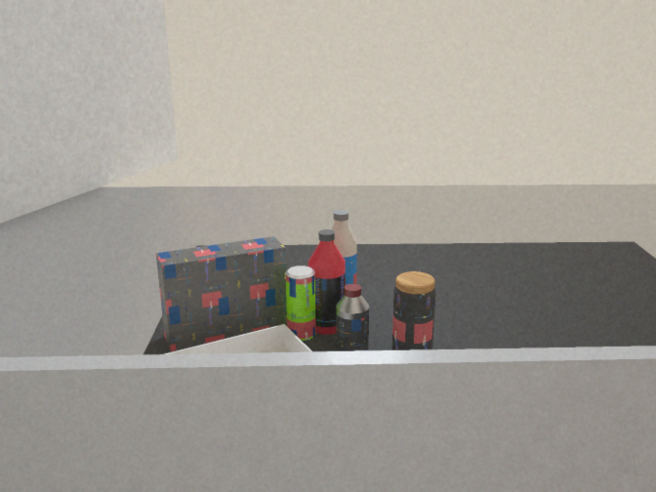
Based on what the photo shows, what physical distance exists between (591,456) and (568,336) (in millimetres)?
721

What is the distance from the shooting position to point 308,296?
1173 millimetres

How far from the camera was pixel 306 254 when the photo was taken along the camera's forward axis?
161.7 cm

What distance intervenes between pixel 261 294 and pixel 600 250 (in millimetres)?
928

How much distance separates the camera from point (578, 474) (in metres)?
0.541

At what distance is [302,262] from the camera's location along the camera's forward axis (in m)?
1.570

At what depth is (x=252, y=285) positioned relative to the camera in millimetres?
1193

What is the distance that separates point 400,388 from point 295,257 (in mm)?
1104

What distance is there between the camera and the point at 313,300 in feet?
3.895

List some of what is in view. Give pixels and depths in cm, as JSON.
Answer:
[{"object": "bottle", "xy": [327, 281], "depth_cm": 119.2}, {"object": "can", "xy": [301, 302], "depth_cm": 117.1}, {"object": "box", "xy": [222, 291], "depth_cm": 117.4}]

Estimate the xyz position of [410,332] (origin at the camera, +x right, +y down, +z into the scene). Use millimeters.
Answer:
(140, 147, 1099)

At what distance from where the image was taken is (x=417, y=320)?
1090 mm

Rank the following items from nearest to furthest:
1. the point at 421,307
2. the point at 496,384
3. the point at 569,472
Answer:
the point at 496,384 → the point at 569,472 → the point at 421,307

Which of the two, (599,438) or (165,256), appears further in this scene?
(165,256)

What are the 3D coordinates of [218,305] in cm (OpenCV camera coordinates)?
(-19.8, 10.7, 118.0)

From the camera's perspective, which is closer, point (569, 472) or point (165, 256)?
point (569, 472)

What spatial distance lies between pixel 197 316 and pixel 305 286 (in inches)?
7.88

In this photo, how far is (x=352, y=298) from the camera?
1.134 metres
